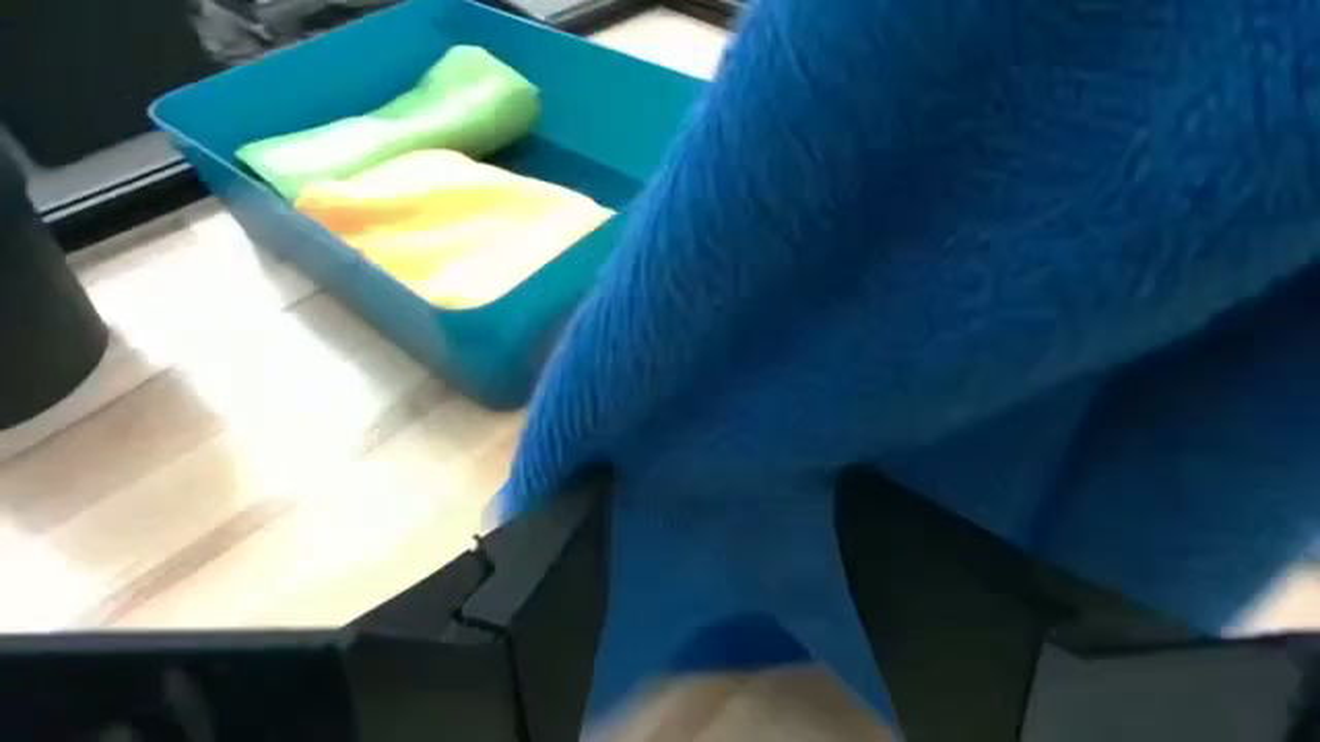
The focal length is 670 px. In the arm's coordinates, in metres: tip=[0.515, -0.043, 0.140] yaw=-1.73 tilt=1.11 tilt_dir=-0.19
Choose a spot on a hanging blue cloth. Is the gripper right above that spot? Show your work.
Hanging blue cloth: at (991, 271)
Spot straight below the gripper: (727, 493)
Error right in the picture ≈ 0.023 m
Error up in the picture ≈ -0.001 m
Picture right, in the arm's axes = (cos(yaw), sin(yaw)) = (cos(-1.73), sin(-1.73)) = (-0.159, -0.987)
Picture up, in the arm's axes = (-sin(yaw), cos(yaw)) = (0.987, -0.159)
Move = error right × picture right + error up × picture up = 0.023 × (-0.159, -0.987) + (-0.001) × (0.987, -0.159) = (-0.005, -0.023) m
Goal = tip + move = (0.515, -0.043) + (-0.005, -0.023) = (0.510, -0.066) m
Length of the move = √((-0.005)² + (-0.023)²) = 0.024 m
Lined up (within 0.02 m)? 0.024 ≥ 0.02, so no
